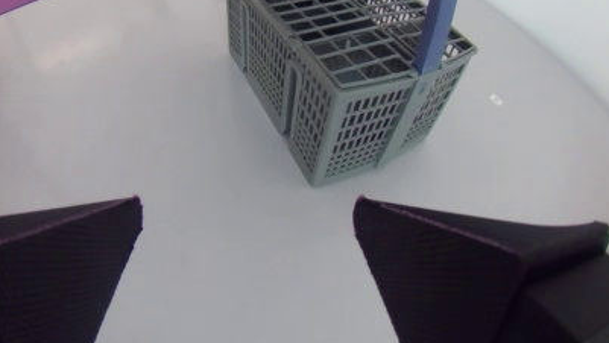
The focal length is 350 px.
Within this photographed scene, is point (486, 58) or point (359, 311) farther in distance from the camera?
point (486, 58)

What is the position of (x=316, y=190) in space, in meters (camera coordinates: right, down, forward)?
(0.011, 0.017, 0.302)

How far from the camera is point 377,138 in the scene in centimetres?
27.4

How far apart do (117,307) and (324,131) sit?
0.203 meters

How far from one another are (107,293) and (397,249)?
0.076 meters

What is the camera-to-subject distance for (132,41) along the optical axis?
38.5 centimetres

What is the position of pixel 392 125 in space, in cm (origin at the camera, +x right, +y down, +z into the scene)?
(7.0, -3.5, 26.4)

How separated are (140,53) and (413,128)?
32.7 cm

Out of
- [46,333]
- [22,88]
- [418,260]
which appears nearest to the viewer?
[46,333]

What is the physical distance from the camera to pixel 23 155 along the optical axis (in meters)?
0.272

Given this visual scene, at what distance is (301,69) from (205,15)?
0.278 m

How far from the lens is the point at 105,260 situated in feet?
0.245

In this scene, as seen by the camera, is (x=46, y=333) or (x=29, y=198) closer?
(x=46, y=333)

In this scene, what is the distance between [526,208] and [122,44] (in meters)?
0.521

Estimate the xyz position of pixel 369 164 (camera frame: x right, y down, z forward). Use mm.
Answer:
(59, -5, 308)

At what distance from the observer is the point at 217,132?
0.322 meters

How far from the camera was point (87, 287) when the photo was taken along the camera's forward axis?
0.066 meters

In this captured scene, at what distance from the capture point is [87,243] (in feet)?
0.215

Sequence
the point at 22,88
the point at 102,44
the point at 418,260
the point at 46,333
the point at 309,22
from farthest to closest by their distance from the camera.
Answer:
1. the point at 102,44
2. the point at 22,88
3. the point at 309,22
4. the point at 418,260
5. the point at 46,333

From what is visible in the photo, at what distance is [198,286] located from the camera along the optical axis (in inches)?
9.54

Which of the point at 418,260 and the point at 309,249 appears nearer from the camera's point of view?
the point at 418,260

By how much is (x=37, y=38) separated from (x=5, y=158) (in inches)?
9.18

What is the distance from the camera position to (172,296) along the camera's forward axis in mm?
234
